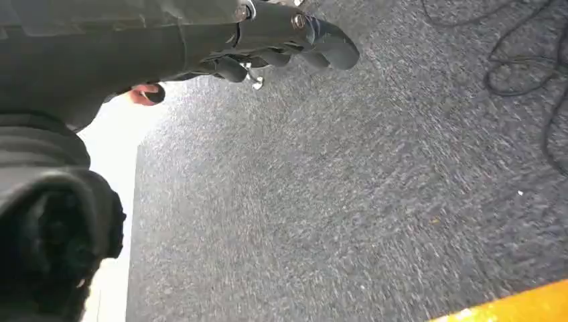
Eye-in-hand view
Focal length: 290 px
Checking: how far is the spot at (315,149) from my camera right now? Reply in plain English.
Answer:
It's roughly 83.1 centimetres from the lens.
The spot at (403,279) or the spot at (131,211): which one is nearer the camera? Reply in plain English.
Answer:
Pretty sure it's the spot at (403,279).
At which pixel can you see the grey carpet, and how far away, in cm? Write "NOT_FOUND" for anything that's not in the picture.
Answer:
(349,202), 70.9 centimetres
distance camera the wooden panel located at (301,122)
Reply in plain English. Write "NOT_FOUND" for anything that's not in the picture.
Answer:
NOT_FOUND
